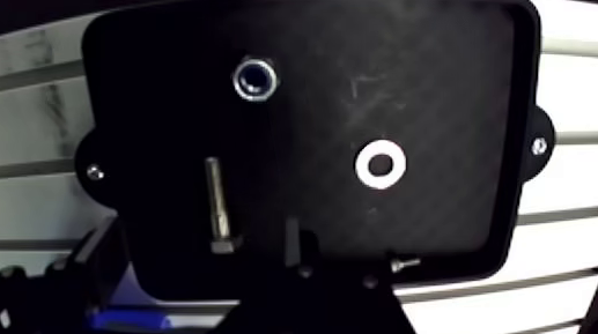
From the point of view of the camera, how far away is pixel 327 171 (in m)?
0.209

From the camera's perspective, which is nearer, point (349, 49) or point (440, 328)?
point (349, 49)

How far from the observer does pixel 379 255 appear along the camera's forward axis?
0.231m

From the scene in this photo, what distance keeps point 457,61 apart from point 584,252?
16.5 cm

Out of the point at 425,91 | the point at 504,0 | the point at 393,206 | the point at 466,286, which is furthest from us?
the point at 466,286

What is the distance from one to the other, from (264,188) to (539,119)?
14.1 cm

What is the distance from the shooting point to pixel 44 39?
0.181 meters

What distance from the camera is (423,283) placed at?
0.224 metres

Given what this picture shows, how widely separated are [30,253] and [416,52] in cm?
24.3

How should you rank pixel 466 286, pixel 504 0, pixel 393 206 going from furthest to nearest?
pixel 466 286, pixel 393 206, pixel 504 0

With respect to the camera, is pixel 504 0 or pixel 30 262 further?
pixel 30 262

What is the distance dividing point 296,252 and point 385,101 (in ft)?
0.291

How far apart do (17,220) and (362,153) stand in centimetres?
19.9

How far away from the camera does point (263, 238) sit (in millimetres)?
224

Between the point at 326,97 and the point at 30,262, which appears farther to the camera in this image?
the point at 30,262

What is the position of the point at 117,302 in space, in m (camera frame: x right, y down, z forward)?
(-0.112, 0.083, 0.249)

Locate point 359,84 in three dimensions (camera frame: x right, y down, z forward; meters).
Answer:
(0.027, -0.036, 0.192)

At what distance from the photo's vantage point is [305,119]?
19.8 cm

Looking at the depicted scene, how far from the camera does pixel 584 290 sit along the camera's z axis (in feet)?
0.853

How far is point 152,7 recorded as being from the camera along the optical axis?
16.9 centimetres

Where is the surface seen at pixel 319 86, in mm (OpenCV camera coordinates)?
(9, -35, 192)

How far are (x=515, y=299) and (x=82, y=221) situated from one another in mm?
271

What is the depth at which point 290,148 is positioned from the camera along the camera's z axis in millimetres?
204
